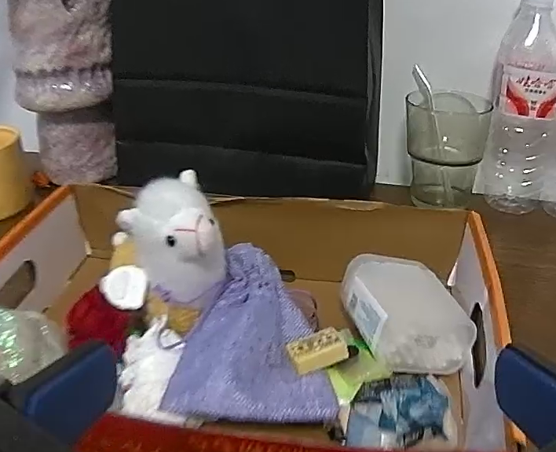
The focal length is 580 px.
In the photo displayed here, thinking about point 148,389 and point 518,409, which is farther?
point 148,389

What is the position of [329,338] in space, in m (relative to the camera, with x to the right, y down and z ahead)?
(0.030, 0.066, 0.339)

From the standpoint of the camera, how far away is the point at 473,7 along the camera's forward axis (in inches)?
20.89

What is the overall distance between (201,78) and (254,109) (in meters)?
0.059

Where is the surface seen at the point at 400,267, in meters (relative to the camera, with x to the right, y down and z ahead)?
(0.082, 0.028, 0.387)

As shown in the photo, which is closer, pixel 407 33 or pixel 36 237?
pixel 36 237

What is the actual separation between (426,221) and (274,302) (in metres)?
0.141

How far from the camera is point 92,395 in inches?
4.61

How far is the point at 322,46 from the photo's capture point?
0.477 metres

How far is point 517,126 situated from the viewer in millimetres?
518

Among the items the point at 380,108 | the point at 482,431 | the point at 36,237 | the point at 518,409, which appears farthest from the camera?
the point at 380,108

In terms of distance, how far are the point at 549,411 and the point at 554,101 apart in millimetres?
470

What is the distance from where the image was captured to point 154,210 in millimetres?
337

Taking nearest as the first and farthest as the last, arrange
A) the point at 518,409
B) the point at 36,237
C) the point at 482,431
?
the point at 518,409, the point at 482,431, the point at 36,237

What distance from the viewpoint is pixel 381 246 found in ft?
1.449

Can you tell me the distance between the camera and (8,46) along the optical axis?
70.8 centimetres

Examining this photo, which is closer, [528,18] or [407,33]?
[528,18]

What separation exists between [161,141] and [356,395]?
348mm

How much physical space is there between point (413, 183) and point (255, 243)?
20.5 cm

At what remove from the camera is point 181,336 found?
1.176 ft

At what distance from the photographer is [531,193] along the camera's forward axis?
0.555 meters

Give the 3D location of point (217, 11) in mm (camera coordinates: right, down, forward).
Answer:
(-55, -190, 495)

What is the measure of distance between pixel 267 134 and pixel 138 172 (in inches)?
5.81
